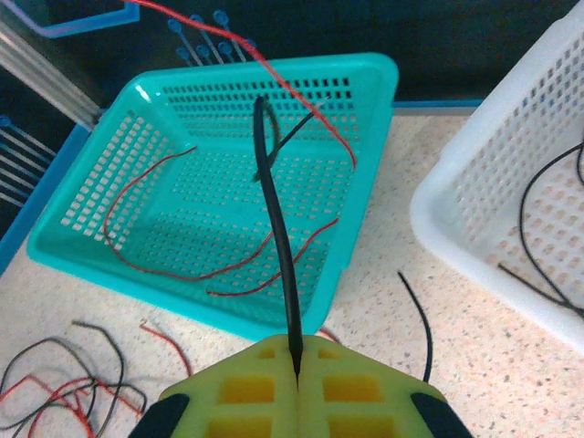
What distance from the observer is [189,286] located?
1.314 feet

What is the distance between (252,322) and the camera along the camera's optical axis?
0.240 meters

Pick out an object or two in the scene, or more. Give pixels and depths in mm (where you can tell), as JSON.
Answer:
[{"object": "teal basket", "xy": [137, 246], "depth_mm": 459}, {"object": "taut red cable", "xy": [282, 82]}, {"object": "short black strand", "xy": [425, 323]}, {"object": "black cable", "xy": [523, 228]}]

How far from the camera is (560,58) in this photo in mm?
260

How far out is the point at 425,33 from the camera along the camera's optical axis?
34.8cm

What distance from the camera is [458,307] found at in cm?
29.5

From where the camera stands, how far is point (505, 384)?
0.260 meters

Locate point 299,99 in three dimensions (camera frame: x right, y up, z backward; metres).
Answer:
(0.007, 0.126, -0.365)

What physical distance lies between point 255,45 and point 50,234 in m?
0.320

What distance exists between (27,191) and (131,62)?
0.315m

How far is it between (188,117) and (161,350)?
0.294 metres

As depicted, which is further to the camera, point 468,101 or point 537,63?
point 468,101

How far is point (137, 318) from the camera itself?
16.29 inches

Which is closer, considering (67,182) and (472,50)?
(472,50)

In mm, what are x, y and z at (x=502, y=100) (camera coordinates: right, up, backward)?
(147, 86, -250)

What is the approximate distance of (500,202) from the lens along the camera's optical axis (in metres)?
0.296

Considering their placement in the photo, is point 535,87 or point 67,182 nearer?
point 535,87

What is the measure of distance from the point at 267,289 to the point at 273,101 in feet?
0.672
